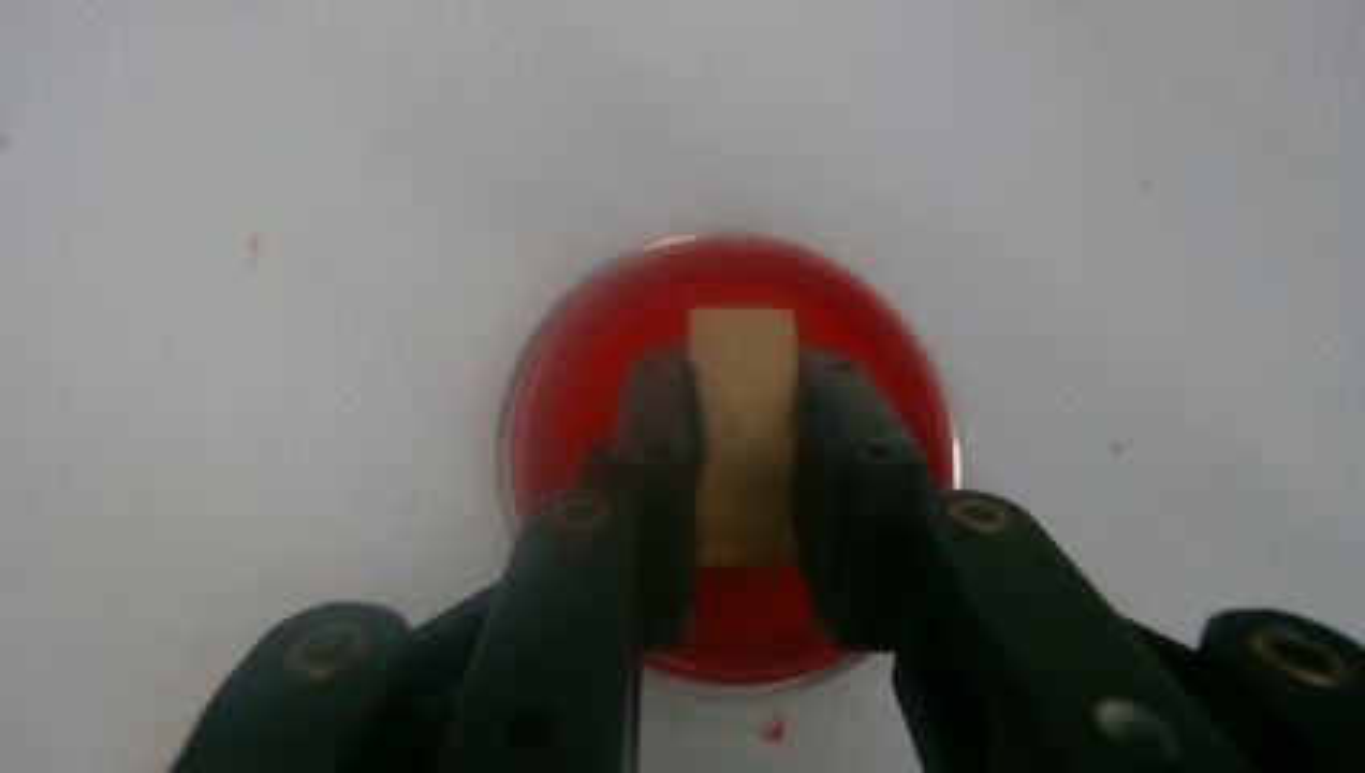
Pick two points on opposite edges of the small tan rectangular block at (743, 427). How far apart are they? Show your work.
Actual size ≈ 3.5 cm
Edge pixels: (743, 310), (743, 568)
Size in pixels = 568 - 310 = 258 px
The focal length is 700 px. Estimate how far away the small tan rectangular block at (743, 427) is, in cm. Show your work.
Depth = focal length * actual size / size in pixels = 700 * 3.5 / 258 = 9.5 cm
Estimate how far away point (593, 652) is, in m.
0.057
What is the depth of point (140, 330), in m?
0.127
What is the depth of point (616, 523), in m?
0.072
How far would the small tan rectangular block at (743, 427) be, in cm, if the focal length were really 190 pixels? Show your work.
Depth = focal length * actual size / size in pixels = 190 * 3.5 / 258 = 2.6 cm
